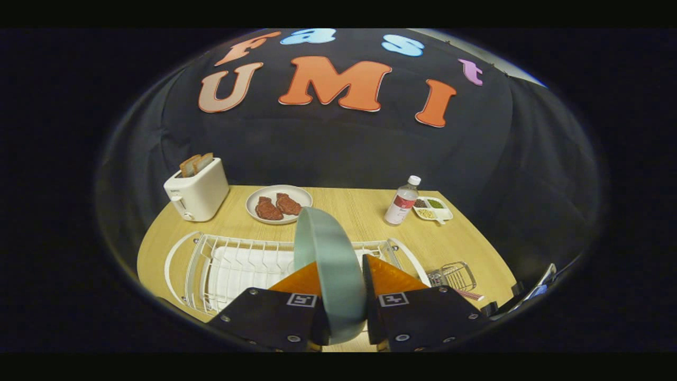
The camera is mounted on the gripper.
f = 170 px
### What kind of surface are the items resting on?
A light wood-grain tabletop

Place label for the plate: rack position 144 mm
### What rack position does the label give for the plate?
144 mm

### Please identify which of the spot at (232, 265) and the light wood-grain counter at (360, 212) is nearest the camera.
spot at (232, 265)

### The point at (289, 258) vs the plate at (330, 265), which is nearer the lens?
plate at (330, 265)

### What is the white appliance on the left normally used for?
Toasting bread

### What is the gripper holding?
The gripper is holding a pale green, round dish that looks like a plate.

